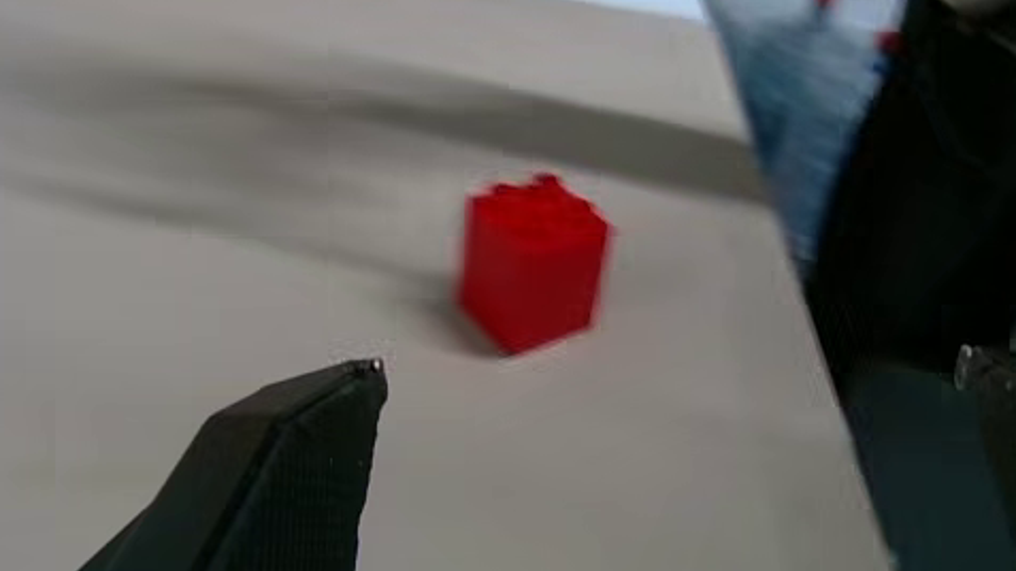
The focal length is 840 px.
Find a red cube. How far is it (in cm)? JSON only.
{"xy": [533, 265], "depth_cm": 22.4}
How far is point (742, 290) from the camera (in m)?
0.289
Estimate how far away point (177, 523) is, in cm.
6.5
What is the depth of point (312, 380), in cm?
9.3
